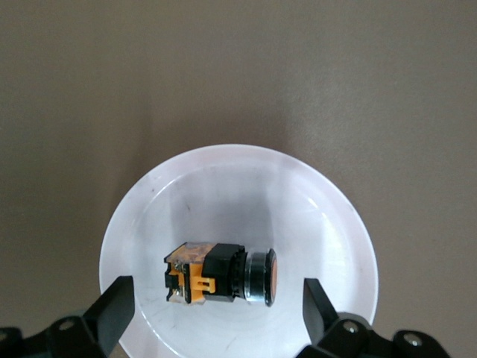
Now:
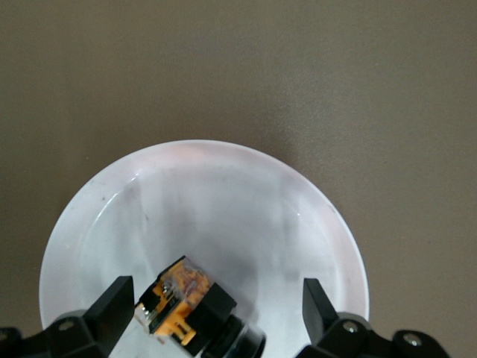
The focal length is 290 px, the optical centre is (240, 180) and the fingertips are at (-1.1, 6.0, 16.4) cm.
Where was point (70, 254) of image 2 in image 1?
[124, 236]
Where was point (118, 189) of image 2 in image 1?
[164, 183]
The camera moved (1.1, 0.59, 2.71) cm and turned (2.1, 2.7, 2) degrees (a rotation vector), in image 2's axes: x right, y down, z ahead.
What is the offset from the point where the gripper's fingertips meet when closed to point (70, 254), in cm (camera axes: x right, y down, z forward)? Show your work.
In image 1: (124, 236)
Lens distortion: small
Corrected for the turn = (124, 236) rotated by (-2.1, -2.7, -2) degrees = (109, 253)
Parallax in x = 109 − 70 = 39 px
Pixels from centre = 109 − 240 = -131 px
Depth = (focal length × move right − pixels from centre × move ahead) ÷ parallax = (290 × 1.1 − (-131) × 2.71) ÷ 39 = (319 − (-355.01)) ÷ 39 = 674.01 ÷ 39 = 17.3 cm
Right of the camera ≈ -10.3 cm
Down from the camera ≈ 4.5 cm
Offset = (right, down, depth) − fingertips = (-10.3, 4.5, 17.3) − (-1.1, 6.0, 16.4) = (-9.2, -1.5, 0.9) cm
If I closed now, would that point be between the fingertips? no
